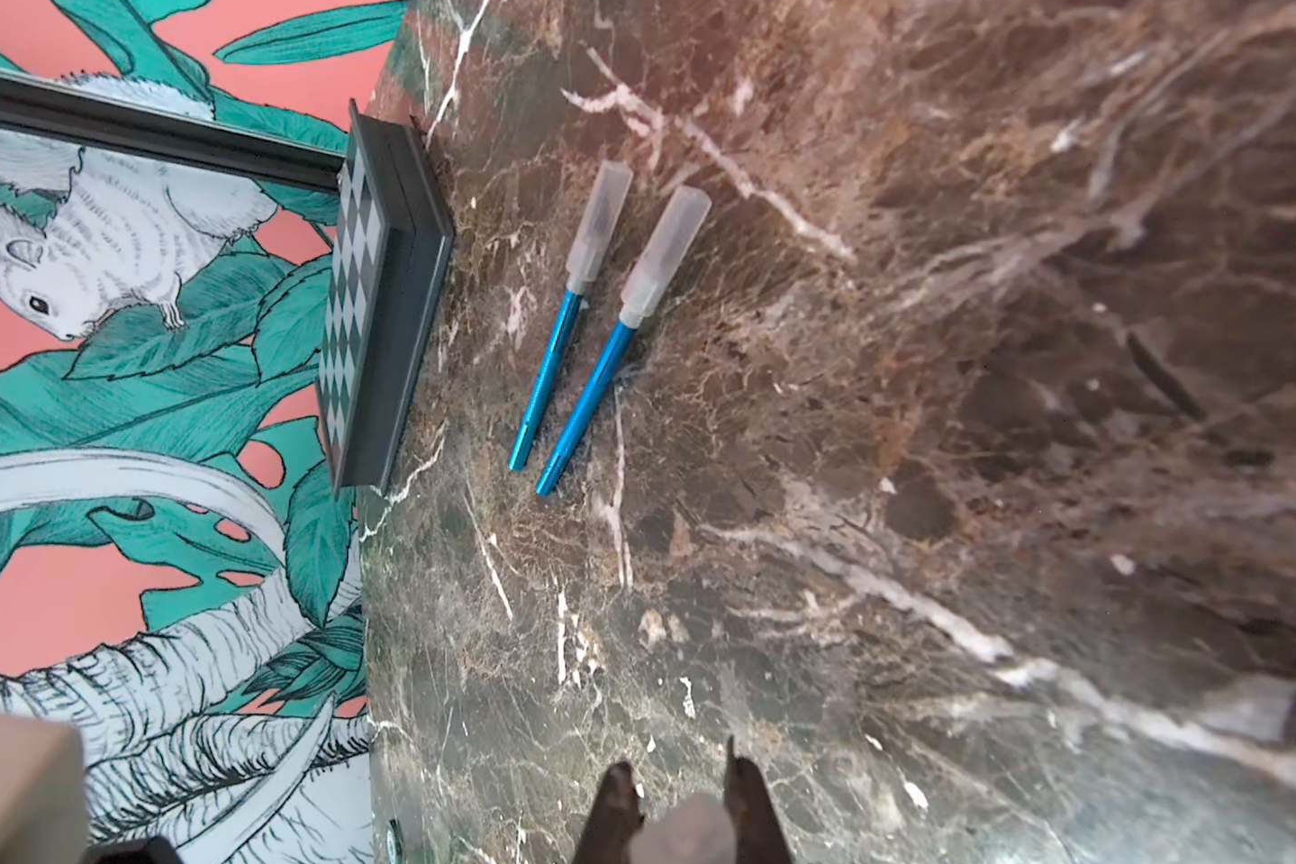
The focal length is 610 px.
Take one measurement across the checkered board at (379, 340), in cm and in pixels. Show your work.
Physical span: about 25.0 cm
Endpoints: (363, 483), (405, 126)
Apparent span = sqrt((405 - 363)^2 + (483 - 126)^2) = 359 px
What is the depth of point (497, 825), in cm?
33.4
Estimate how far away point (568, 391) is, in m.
0.258
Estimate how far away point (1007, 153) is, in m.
0.118
